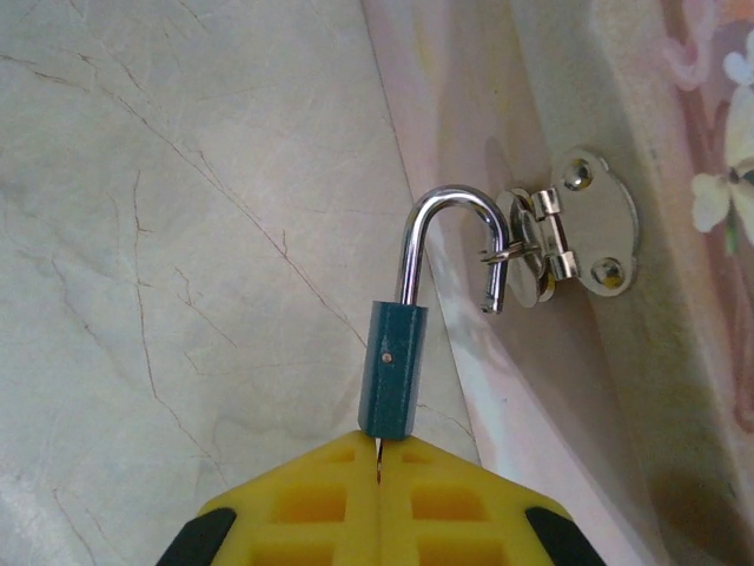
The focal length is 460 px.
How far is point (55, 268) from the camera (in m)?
0.119
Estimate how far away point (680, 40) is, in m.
0.067
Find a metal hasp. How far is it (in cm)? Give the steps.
Position in the image: (574, 229)
Edge pixels: (536, 193), (598, 294)
Apparent size = sqrt((598 - 536)**2 + (294 - 193)**2) = 119 px
Actual size ~ 1.9 cm
Distance = focal length * actual size / apparent size = 460 * 1.9 / 119 = 7.3 cm
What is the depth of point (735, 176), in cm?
6.7
